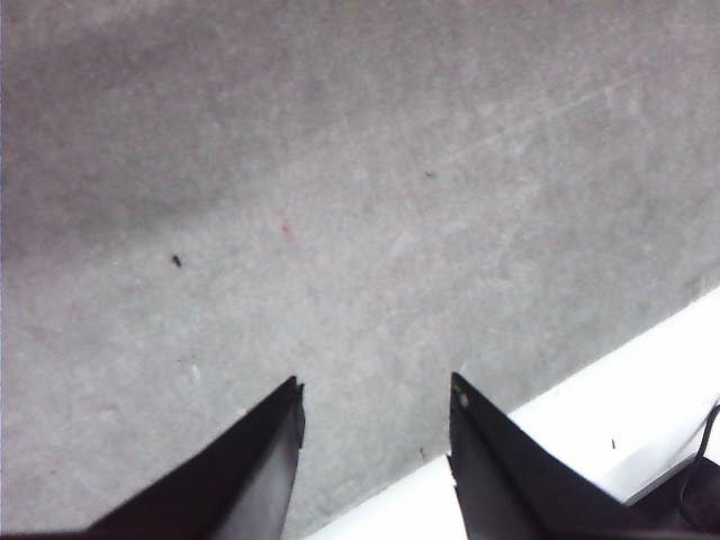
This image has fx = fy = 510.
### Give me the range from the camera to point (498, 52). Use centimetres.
22.5

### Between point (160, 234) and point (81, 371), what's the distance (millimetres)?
60

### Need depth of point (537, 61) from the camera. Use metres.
0.234

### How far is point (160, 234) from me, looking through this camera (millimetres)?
192

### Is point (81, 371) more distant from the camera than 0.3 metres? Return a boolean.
false

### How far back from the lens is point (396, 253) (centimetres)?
23.2

